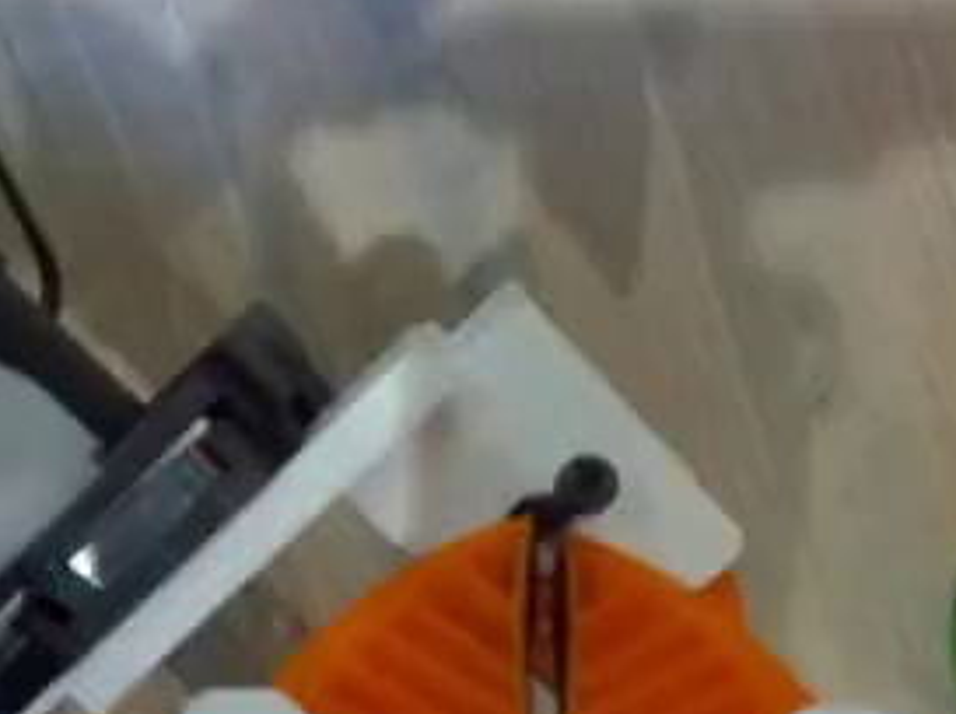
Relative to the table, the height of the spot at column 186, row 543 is 19.4 centimetres.
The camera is 35.8 centimetres above the table.
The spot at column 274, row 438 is 18.6 centimetres above the table.
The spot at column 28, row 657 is 19.4 centimetres above the table.
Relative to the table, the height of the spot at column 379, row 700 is 23.8 centimetres.
